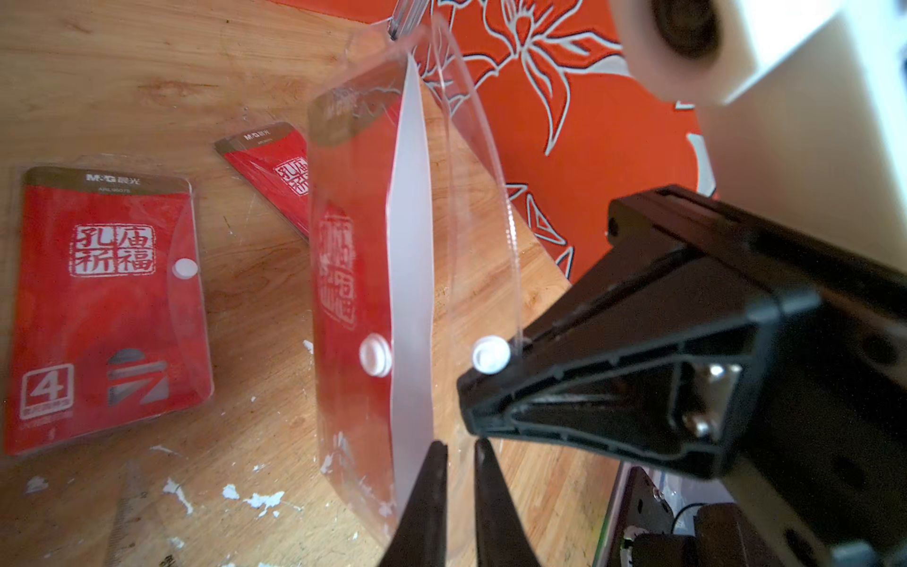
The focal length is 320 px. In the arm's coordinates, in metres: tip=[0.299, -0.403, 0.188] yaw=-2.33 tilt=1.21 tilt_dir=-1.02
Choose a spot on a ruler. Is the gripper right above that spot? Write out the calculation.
Ruler: pixel (140, 546)
Spot straight below the gripper: (317, 500)
Error right in the image ~ -0.080 m
Error up in the image ~ -0.021 m
Image right, in the arm's axes = (cos(yaw), sin(yaw)) = (cos(-2.33), sin(-2.33)) = (-0.688, -0.725)
Image up, in the arm's axes = (-sin(yaw), cos(yaw)) = (0.725, -0.688)
Move = error right * image right + error up * image up = -0.080 * (-0.688, -0.725) + (-0.021) * (0.725, -0.688) = (0.040, 0.072) m
New position = tip + move = (0.299, -0.403) + (0.040, 0.072) = (0.339, -0.331) m
Distance to move = sqrt(0.040**2 + 0.072**2) = 0.082 m
Lined up (within 0.02 m)? 0.082 >= 0.02, so no
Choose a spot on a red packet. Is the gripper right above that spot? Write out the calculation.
Red packet: pixel (111, 363)
Spot straight below the gripper: (317, 500)
Error right in the image ~ -0.127 m
Error up in the image ~ 0.054 m
Image right, in the arm's axes = (cos(yaw), sin(yaw)) = (cos(-2.33), sin(-2.33)) = (-0.688, -0.725)
Image up, in the arm's axes = (-sin(yaw), cos(yaw)) = (0.725, -0.688)
Move = error right * image right + error up * image up = -0.127 * (-0.688, -0.725) + 0.054 * (0.725, -0.688) = (0.127, 0.055) m
New position = tip + move = (0.299, -0.403) + (0.127, 0.055) = (0.426, -0.348) m
Distance to move = sqrt(0.127**2 + 0.055**2) = 0.138 m
Lined up (within 0.02 m)? 0.138 >= 0.02, so no
